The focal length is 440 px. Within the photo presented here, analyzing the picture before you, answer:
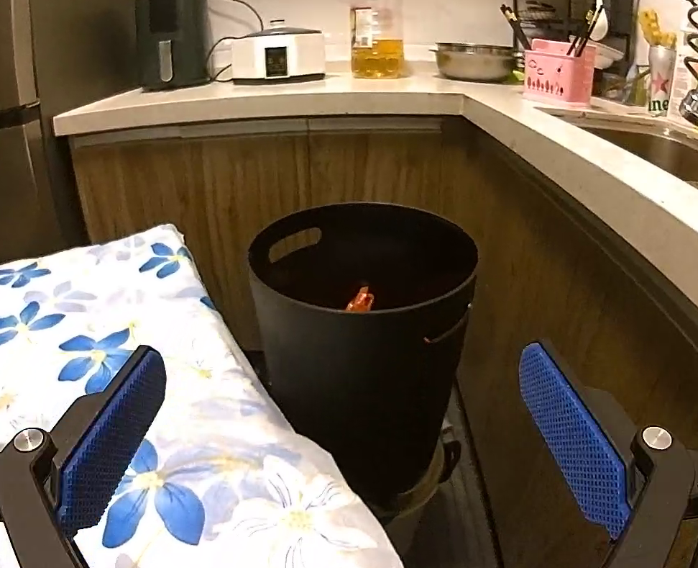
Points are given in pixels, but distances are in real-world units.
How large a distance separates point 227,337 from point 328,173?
23.51 inches

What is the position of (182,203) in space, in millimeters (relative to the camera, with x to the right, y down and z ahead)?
(-402, -186, 987)

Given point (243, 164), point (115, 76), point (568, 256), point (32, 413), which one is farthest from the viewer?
point (115, 76)

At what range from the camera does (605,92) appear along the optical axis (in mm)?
960

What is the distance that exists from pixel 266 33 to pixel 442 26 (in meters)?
0.618

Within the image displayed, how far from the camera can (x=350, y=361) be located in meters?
0.352

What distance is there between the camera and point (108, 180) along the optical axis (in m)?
0.951

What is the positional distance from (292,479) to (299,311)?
5.07 inches

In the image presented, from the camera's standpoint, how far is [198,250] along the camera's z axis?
3.446 feet

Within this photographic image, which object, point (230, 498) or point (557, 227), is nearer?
point (230, 498)

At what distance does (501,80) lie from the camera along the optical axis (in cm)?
114.1

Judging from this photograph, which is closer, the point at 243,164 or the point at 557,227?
the point at 557,227

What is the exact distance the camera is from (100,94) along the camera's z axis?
105.1 centimetres

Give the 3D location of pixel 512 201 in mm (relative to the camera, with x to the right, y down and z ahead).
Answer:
(277, -133, 696)

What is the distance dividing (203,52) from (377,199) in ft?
2.372

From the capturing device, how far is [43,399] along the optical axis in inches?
12.20

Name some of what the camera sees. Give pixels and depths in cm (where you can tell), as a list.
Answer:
- black trash bin [363, 316]: 32.5 cm
- bench [600, 150]

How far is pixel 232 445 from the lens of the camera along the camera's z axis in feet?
1.001
